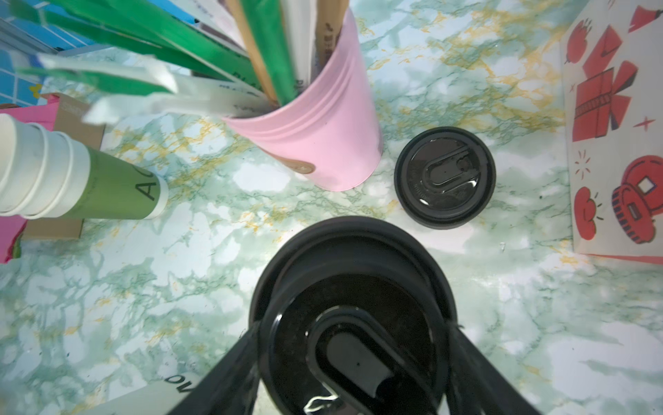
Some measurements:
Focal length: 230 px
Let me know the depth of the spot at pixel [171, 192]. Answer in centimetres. 32.6
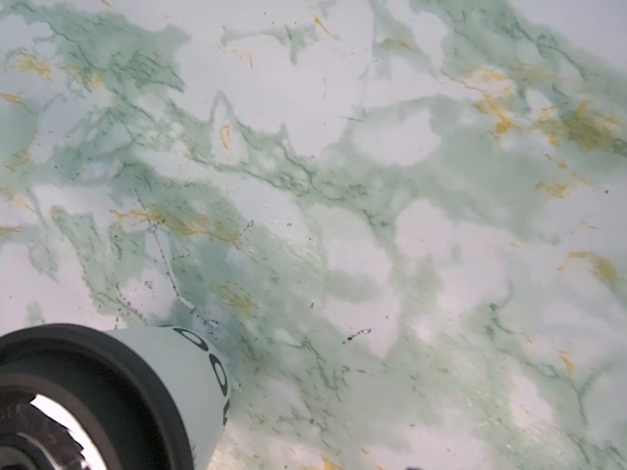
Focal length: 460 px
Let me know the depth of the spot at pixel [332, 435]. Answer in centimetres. 23.0
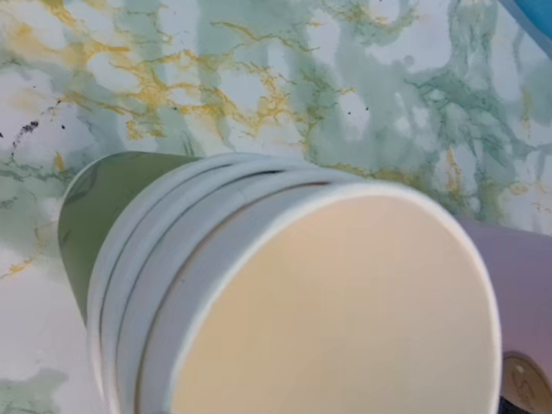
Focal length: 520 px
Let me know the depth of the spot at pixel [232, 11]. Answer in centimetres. 29.8
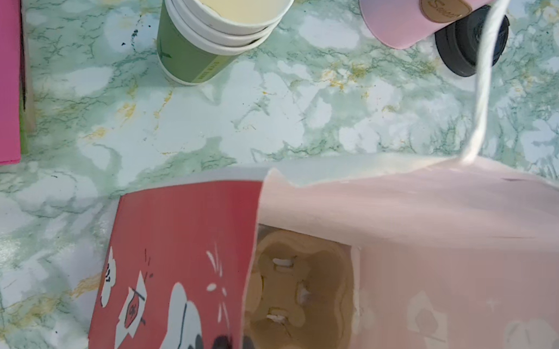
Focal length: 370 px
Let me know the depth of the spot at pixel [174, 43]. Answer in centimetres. 27.0
